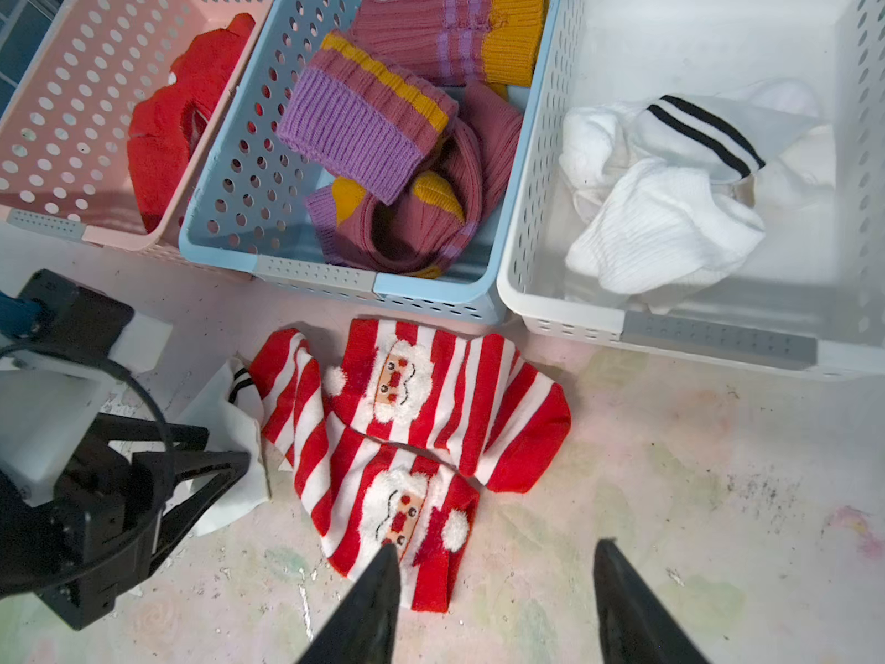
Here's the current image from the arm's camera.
Centering the tool tip on the white basket at x=871, y=294 calls for a sideways translation of 22.1 cm to the right.
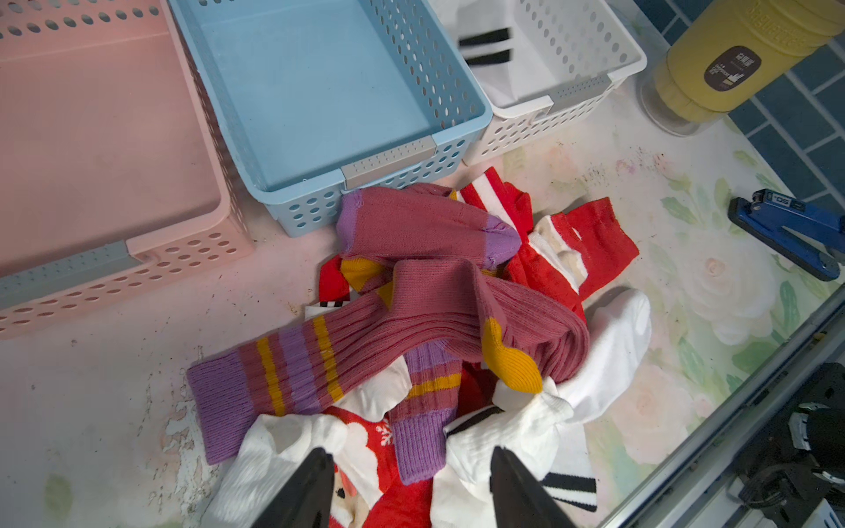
Centering the tool tip on the white sock at x=620, y=323 calls for a sideways translation of 20.0 cm to the right.
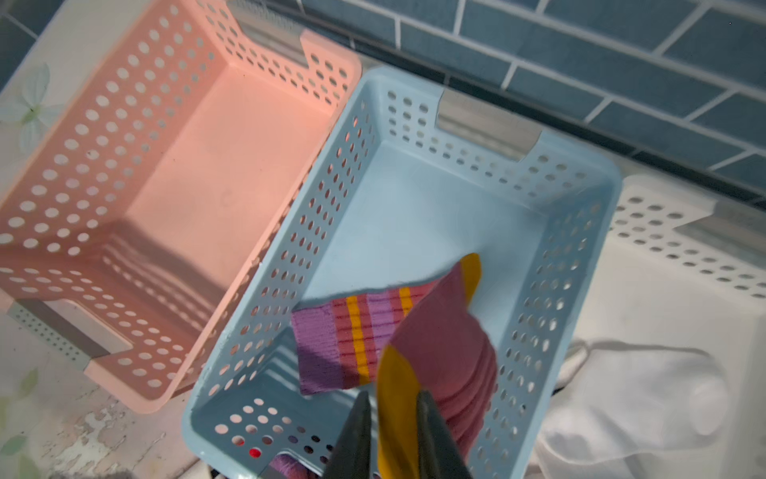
Centering the tool tip on the blue basket at x=408, y=198 calls for a sideways translation of 2.1 cm to the right.
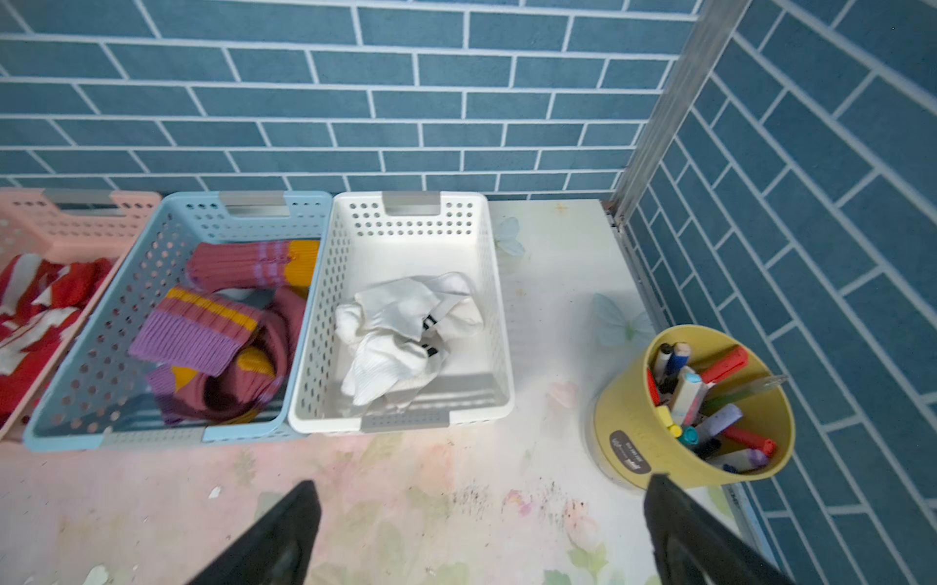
Centering the tool tip on the blue basket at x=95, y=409 calls for a sideways translation of 37.6 cm to the left.
